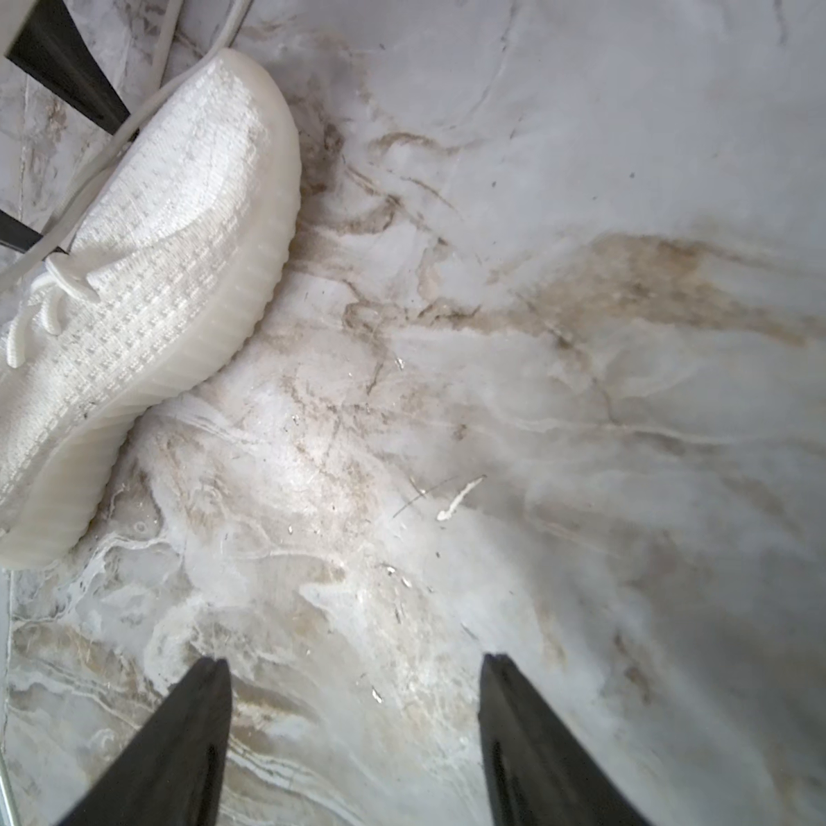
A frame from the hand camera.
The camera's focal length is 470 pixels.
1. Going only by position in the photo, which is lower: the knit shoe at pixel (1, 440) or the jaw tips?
the jaw tips
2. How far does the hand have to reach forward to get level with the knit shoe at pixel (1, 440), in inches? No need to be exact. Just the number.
3
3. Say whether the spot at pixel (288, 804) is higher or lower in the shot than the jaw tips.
lower
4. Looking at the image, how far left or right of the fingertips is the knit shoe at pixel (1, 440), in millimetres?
132 left
